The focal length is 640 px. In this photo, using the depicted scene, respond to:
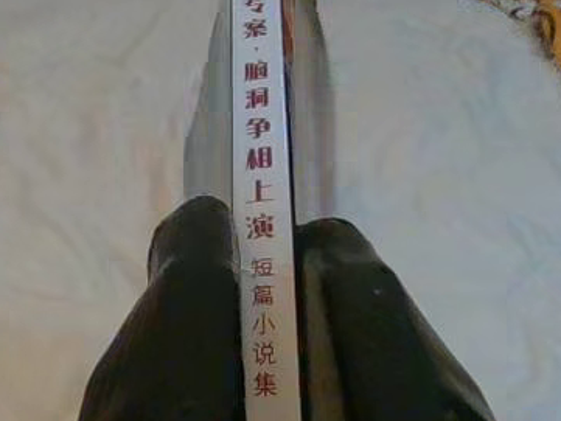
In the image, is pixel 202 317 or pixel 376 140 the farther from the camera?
pixel 376 140

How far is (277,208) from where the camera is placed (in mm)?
88

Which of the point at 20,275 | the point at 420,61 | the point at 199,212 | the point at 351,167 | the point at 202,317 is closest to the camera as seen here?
the point at 202,317

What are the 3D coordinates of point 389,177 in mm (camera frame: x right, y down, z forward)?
(80, -24, 480)

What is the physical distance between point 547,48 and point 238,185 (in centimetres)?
70.5

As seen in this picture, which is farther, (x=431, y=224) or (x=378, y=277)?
(x=431, y=224)

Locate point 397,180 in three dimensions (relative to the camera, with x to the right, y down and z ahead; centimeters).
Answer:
(8.5, -2.2, 47.6)

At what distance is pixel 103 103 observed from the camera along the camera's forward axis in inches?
22.60

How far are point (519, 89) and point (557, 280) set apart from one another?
0.940 ft

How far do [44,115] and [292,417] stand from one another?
528mm

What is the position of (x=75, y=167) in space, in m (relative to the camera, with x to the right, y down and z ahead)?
(-0.157, -0.033, 0.476)

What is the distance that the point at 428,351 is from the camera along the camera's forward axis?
67 millimetres

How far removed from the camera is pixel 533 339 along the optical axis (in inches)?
13.74

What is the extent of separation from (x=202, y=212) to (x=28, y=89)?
57.2cm

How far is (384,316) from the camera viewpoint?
0.229 ft

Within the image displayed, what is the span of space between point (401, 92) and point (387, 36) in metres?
0.16

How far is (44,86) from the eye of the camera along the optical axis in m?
0.60

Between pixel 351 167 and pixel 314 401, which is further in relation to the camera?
pixel 351 167

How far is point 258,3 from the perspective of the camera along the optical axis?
10.4 centimetres

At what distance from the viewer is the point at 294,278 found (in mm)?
83

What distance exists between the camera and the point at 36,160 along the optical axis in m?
0.48

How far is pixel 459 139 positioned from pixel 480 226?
12.7 cm

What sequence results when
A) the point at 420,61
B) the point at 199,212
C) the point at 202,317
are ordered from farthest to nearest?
the point at 420,61 > the point at 199,212 > the point at 202,317
